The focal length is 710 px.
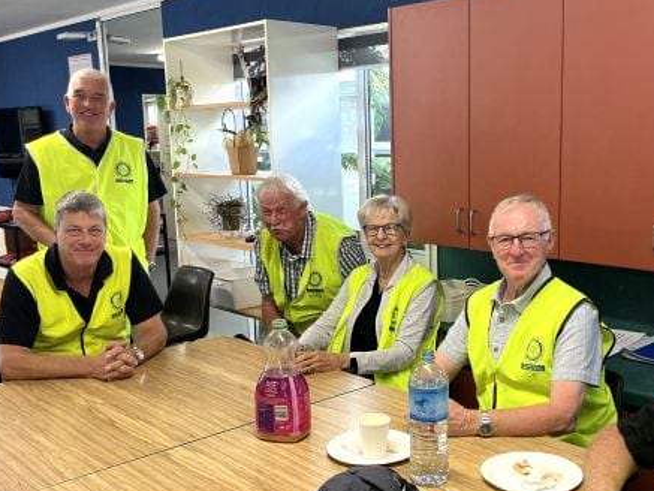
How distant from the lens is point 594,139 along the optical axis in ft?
8.25

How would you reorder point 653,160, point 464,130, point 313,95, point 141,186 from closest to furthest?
point 653,160, point 464,130, point 141,186, point 313,95

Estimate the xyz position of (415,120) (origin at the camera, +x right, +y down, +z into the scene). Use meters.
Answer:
(0.40, -0.56, 3.17)

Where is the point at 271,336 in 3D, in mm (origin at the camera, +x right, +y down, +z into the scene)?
(-151, 251, 2011)

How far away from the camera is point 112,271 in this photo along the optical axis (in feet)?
8.51

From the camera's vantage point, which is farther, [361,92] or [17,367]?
[361,92]

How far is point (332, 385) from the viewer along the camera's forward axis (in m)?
2.25

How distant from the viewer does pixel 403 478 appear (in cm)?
157

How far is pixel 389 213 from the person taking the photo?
2.54 meters

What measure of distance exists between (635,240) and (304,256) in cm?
135

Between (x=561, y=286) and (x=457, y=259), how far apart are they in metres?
1.62

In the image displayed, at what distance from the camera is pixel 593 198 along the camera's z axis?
255cm

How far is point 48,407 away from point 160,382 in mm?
335

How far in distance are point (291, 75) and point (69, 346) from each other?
6.94 ft

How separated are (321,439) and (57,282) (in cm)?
114

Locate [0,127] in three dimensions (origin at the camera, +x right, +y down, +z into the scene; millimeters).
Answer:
(-3521, -1281, 8130)

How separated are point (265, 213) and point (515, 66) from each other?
119 cm

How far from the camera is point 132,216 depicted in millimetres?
3505

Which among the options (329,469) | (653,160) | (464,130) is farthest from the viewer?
(464,130)

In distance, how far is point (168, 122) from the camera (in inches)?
196

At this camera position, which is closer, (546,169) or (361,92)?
(546,169)

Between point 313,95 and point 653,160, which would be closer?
point 653,160

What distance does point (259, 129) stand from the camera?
4289 mm
